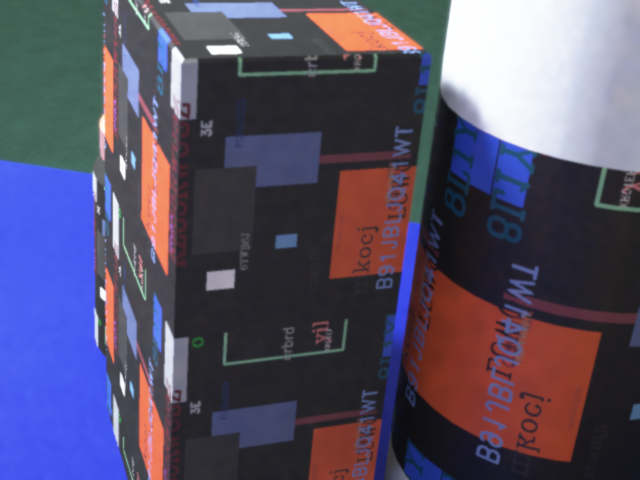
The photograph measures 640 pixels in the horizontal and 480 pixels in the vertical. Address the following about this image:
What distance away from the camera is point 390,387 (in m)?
0.435

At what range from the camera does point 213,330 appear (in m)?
0.279

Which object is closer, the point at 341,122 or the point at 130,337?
the point at 341,122

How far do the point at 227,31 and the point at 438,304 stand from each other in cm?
9.3

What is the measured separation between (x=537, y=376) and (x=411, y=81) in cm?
8.3

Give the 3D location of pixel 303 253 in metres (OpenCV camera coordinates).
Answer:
(-0.004, 0.003, 0.277)

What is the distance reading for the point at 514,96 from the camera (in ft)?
0.837

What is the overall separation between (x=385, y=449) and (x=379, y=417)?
9.1 cm

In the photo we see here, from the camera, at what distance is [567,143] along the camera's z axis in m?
0.251

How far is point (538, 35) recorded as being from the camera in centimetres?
24.6

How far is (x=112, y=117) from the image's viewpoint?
33.8cm

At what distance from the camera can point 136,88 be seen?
0.971 feet

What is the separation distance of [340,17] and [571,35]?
0.067 m

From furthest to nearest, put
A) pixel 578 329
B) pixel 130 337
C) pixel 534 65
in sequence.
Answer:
pixel 130 337 → pixel 578 329 → pixel 534 65

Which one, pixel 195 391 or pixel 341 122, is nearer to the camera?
pixel 341 122

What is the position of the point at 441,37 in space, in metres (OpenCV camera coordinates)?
(0.339, -0.565, 3.012)

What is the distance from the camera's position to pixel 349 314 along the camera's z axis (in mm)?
291

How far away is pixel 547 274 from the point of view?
0.266 metres

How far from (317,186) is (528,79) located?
2.26 inches

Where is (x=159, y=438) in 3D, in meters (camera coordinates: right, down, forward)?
(-0.046, 0.056, 0.307)

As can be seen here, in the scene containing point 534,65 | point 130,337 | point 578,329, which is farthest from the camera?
point 130,337

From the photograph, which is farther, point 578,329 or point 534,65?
point 578,329

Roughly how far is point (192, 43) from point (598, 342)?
0.408ft
